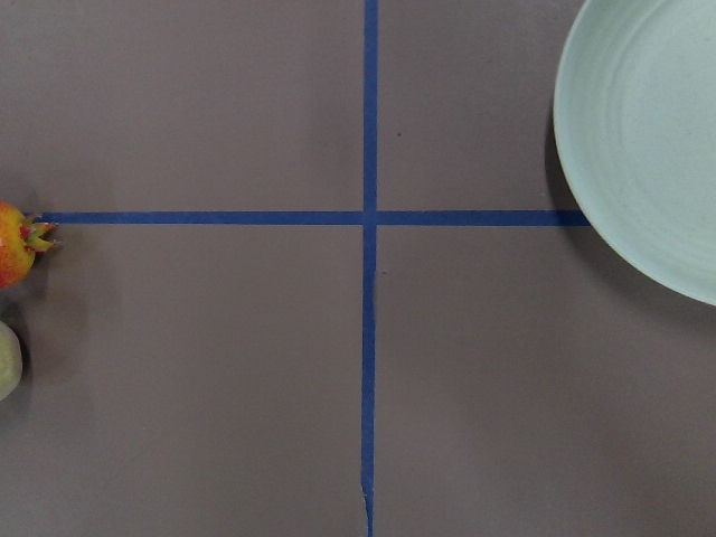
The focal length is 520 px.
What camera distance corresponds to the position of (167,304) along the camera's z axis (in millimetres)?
422

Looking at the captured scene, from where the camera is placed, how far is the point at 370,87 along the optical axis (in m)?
0.361

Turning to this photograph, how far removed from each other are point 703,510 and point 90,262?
0.486m

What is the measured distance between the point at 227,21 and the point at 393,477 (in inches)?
14.20

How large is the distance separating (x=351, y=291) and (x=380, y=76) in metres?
0.152

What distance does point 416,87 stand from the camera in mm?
351

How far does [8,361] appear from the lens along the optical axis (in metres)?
0.436

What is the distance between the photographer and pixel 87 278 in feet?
1.457

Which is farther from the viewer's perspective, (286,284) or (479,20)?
(286,284)

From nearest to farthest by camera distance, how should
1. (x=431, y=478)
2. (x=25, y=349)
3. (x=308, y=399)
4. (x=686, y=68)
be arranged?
(x=686, y=68) → (x=431, y=478) → (x=308, y=399) → (x=25, y=349)

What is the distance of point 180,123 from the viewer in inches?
16.01

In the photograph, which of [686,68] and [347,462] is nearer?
[686,68]

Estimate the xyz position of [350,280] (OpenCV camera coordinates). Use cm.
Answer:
(-0.5, 1.0, 37.5)

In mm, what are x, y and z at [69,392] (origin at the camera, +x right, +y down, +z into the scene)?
(-257, 112, 459)

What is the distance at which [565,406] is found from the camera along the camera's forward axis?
13.29 inches

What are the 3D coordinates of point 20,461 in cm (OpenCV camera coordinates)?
(-31.7, 18.3, 48.3)

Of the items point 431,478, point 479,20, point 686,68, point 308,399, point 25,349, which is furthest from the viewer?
point 25,349

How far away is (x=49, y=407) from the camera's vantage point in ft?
1.535

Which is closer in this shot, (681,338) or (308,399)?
(681,338)

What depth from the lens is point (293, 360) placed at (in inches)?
15.47

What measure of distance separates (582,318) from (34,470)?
49.5 centimetres

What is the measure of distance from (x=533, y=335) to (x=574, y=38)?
0.594 ft

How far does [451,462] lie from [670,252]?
0.646ft
